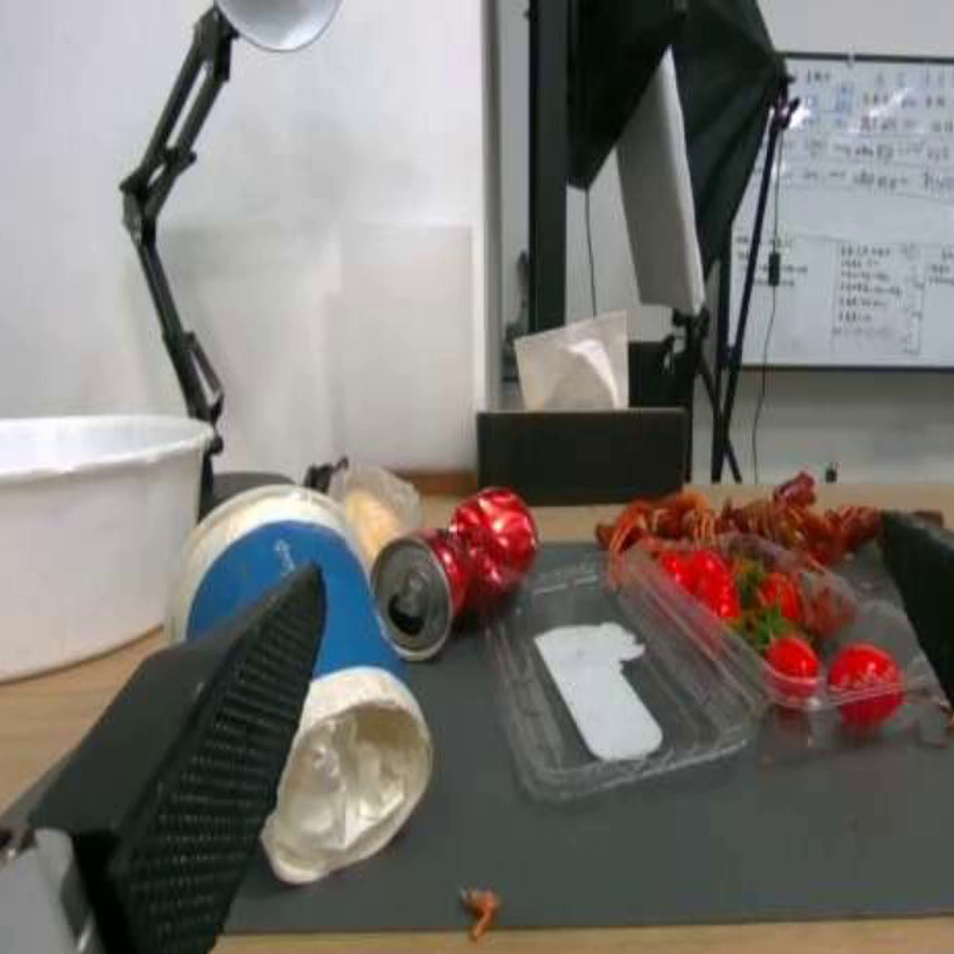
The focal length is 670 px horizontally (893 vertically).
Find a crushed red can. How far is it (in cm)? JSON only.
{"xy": [435, 576], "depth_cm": 36.8}
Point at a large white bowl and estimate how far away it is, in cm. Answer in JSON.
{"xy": [32, 532], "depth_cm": 34.6}
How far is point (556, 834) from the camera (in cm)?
24.3
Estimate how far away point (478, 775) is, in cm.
27.8
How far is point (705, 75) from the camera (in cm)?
133.4
